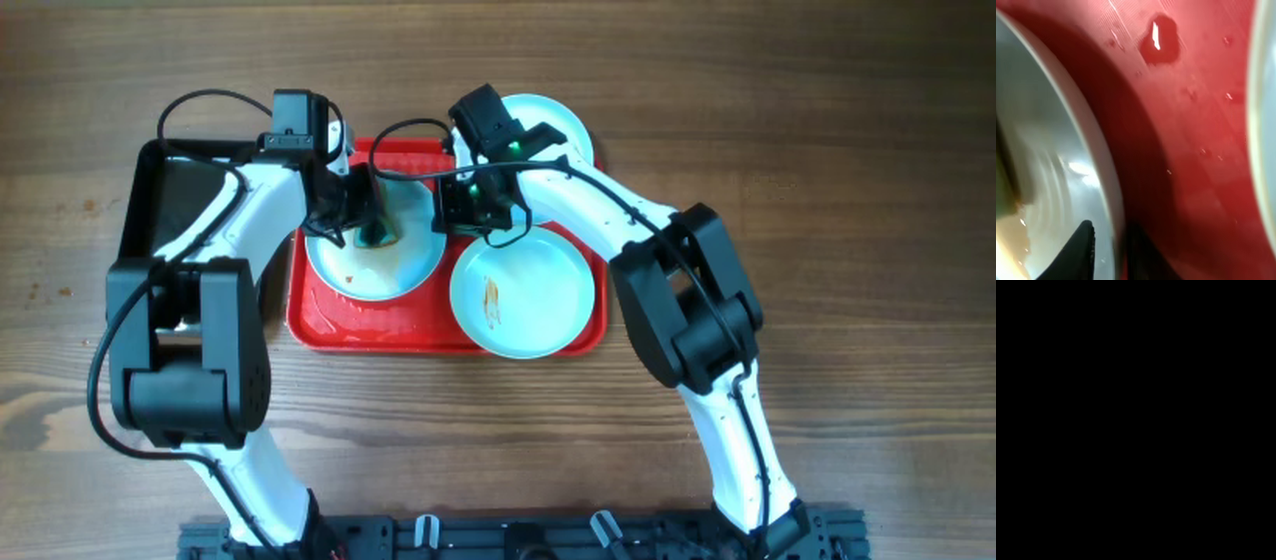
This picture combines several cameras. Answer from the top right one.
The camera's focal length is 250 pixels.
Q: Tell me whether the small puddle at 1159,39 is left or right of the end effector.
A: Right.
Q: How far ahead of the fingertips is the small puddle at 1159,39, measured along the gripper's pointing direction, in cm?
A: Around 0.5 cm.
